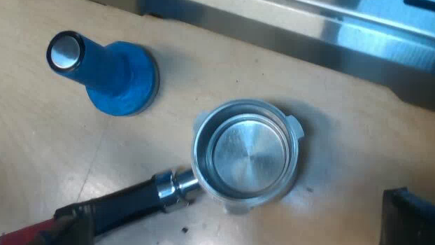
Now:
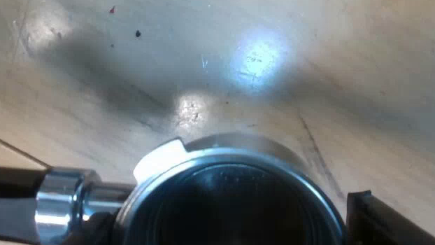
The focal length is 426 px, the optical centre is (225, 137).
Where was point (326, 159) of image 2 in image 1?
out of view
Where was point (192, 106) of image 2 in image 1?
out of view
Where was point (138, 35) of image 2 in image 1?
[184, 229]
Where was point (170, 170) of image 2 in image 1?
moved
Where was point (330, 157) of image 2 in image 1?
out of view
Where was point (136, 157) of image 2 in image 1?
out of view
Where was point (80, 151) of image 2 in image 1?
out of view
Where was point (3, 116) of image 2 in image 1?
out of view
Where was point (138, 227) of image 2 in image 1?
on the gripper
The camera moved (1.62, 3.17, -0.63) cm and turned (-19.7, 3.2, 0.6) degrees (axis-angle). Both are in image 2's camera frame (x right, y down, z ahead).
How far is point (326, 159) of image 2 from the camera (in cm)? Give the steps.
Same point in image 1: out of view, so can't triangulate
Depth by eye ≈ 27.7 cm
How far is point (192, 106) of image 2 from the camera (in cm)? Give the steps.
Same point in image 1: out of view, so can't triangulate
Depth by eye ≈ 28.8 cm
